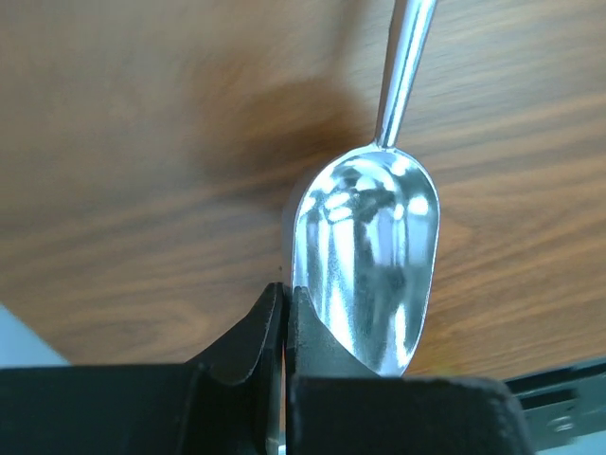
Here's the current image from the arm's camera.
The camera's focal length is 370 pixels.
* **distance camera to the spot at x=289, y=70:** 0.138 m
* **estimated depth of the shiny metal scoop at x=370, y=264:** 0.152 m
* **the spot at x=294, y=244 depth value:** 0.134 m
* **deeper object, the spot at x=419, y=147 vs the spot at x=306, y=306:** the spot at x=419, y=147
* **depth offset the spot at x=210, y=317 relative to the spot at x=287, y=107:** 0.069 m
* **the spot at x=388, y=75 camera range:** 0.113 m
